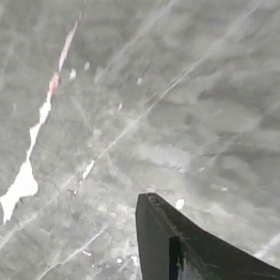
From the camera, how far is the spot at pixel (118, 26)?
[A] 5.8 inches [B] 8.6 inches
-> [B] 8.6 inches
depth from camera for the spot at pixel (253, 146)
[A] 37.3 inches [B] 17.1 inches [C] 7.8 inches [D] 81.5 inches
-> [C] 7.8 inches
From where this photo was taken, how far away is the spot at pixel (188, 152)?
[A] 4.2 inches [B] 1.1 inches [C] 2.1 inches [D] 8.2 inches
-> [D] 8.2 inches
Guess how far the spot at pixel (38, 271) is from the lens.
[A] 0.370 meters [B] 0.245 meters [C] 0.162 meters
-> [B] 0.245 meters
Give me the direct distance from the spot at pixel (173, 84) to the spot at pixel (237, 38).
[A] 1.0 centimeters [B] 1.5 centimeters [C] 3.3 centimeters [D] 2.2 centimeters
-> [C] 3.3 centimeters
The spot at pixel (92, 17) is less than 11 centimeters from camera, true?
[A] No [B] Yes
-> [A] No
